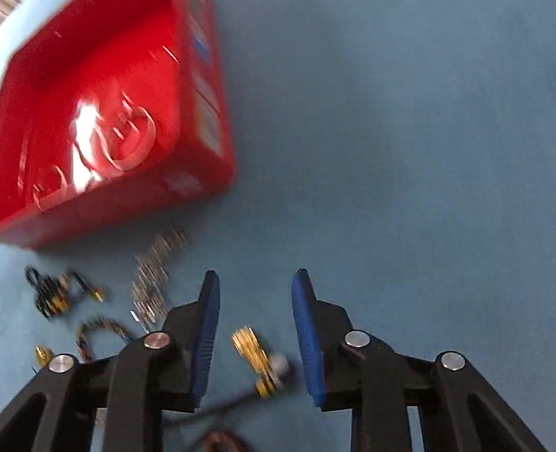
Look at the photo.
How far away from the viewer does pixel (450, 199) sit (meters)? 0.162
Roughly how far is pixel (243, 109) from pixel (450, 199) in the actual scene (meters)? 0.143
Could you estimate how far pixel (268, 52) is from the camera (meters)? 0.206
